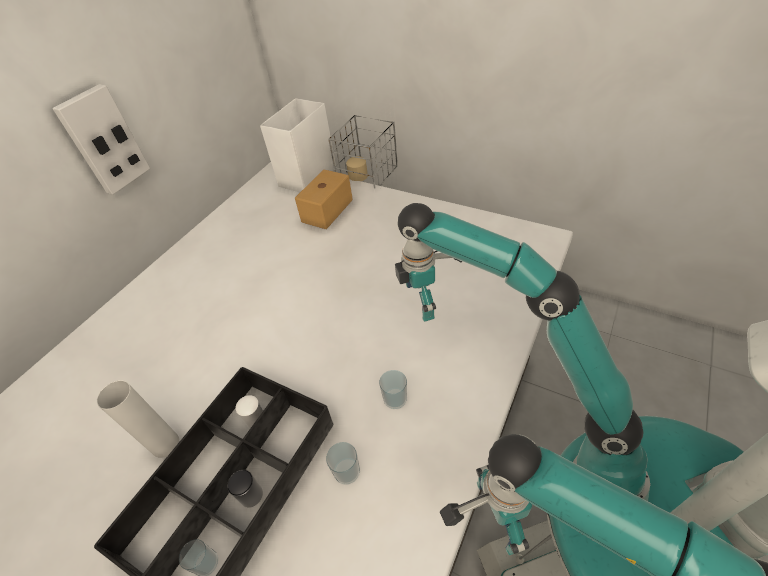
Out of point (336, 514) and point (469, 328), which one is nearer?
point (336, 514)

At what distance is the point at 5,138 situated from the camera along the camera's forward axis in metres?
1.546

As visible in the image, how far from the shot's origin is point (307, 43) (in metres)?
2.286

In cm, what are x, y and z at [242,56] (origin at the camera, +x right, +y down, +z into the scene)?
(-73.3, -119.9, 234.4)

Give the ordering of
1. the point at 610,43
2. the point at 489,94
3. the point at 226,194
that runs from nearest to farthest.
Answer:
the point at 610,43, the point at 489,94, the point at 226,194

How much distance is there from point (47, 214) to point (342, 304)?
1207 millimetres

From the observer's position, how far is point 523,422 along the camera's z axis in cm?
205.8

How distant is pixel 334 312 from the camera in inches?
60.82

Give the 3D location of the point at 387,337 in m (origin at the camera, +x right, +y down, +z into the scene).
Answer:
(0.011, 0.159, 1.455)

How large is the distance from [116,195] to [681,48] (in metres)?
2.277

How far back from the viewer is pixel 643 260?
2239 millimetres

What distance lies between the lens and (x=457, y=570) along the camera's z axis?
1.691m

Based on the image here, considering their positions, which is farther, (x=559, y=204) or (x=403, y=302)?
(x=559, y=204)

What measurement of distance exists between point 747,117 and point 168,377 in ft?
7.209

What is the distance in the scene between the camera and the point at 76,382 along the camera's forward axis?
1439mm

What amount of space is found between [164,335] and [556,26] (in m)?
1.828

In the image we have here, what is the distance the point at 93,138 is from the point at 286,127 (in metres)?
0.749

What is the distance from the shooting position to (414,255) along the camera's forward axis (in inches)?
34.62

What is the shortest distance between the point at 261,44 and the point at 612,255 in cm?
214.7

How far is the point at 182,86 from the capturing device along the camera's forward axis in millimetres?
2087

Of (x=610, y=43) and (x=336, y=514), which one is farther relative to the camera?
(x=610, y=43)

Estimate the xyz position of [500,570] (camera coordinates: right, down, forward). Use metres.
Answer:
(0.399, 0.968, 1.551)

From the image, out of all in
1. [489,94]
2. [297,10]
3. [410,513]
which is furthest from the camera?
[297,10]
